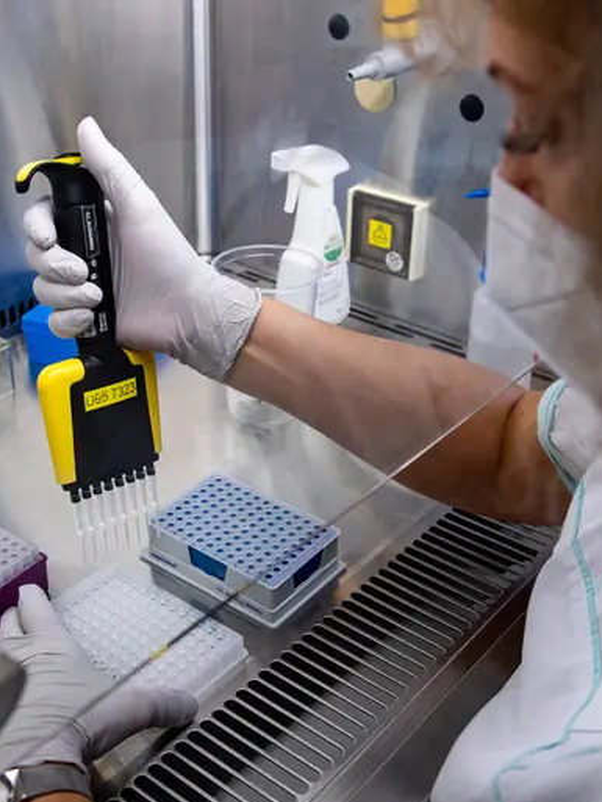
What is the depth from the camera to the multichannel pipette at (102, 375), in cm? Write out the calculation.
Opposite edges: (51, 157), (130, 545)
Physical size across the line of sight: about 36.0 cm
Size in the image = sqrt((130 - 51)^2 + (545 - 157)^2) = 396 px
Focal length: about 1020 px
Distance = focal length * physical size / size in the image = 1020 * 36.0 / 396 = 92.7 cm
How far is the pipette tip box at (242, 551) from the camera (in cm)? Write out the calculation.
Opposite edges: (166, 505), (322, 589)
Physical size across the line of sight: about 16.2 cm
Size in the image = sqrt((322 - 166)^2 + (589 - 505)^2) = 177 px
Distance = focal length * physical size / size in the image = 1020 * 16.2 / 177 = 93.4 cm
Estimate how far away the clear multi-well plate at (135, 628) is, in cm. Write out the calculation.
Opposite edges: (60, 594), (223, 680)
Physical size across the line of sight: about 15.3 cm
Size in the image = sqrt((223 - 60)^2 + (680 - 594)^2) = 184 px
Distance = focal length * physical size / size in the image = 1020 * 15.3 / 184 = 84.8 cm
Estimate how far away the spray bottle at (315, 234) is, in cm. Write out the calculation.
Opposite edges: (316, 145), (317, 318)
Physical size across the line of sight: about 22.0 cm
Size in the image = sqrt((317 - 316)^2 + (318 - 145)^2) = 173 px
Distance = focal length * physical size / size in the image = 1020 * 22.0 / 173 = 129.7 cm
